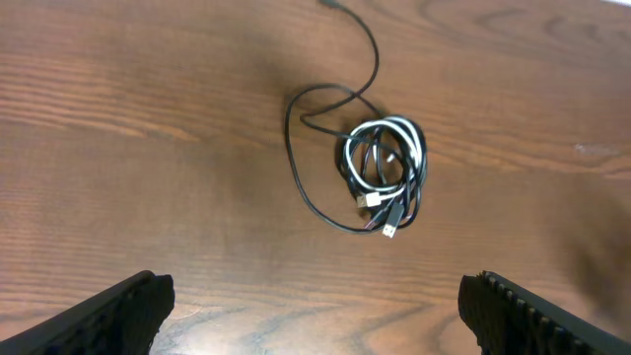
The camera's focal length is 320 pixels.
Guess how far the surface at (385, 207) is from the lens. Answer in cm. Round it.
about 36 centimeters
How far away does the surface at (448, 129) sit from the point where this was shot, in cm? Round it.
about 45 centimeters
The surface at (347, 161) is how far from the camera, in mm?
about 381 millimeters
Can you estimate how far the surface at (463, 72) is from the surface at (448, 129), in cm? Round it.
about 10 centimeters
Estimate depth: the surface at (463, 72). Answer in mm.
about 475 millimeters
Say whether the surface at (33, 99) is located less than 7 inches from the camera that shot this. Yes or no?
no
